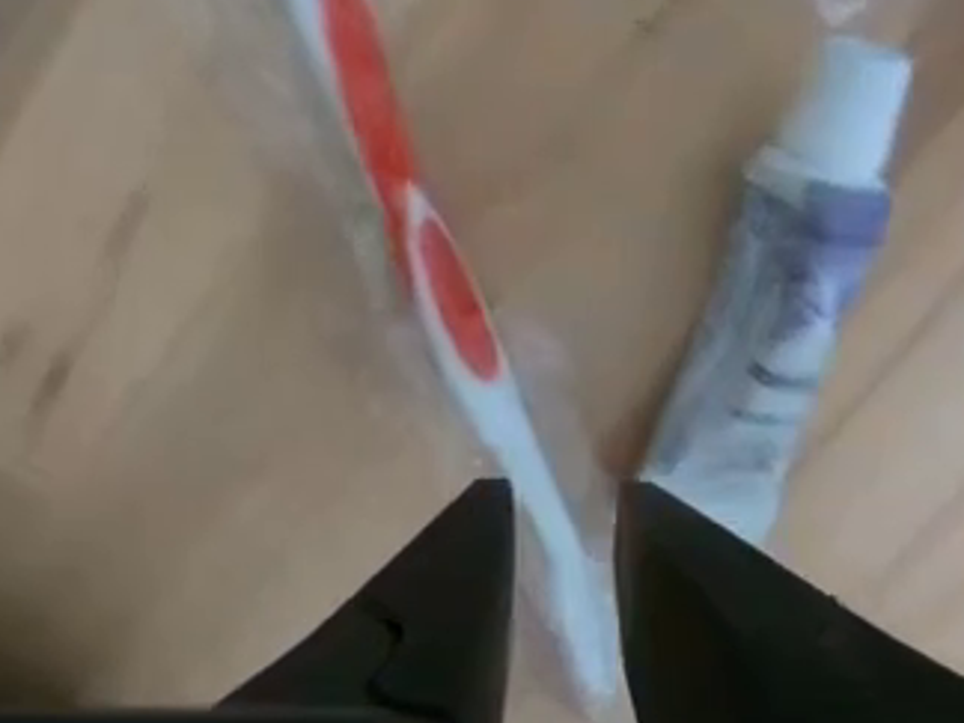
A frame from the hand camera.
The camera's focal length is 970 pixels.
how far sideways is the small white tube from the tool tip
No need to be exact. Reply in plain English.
For the fingers to line up with the small white tube, the hand should shift 4cm right.

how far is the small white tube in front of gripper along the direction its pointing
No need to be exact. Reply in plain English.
The small white tube lies ahead of the gripper tips, along the gripper axis, by 6cm.

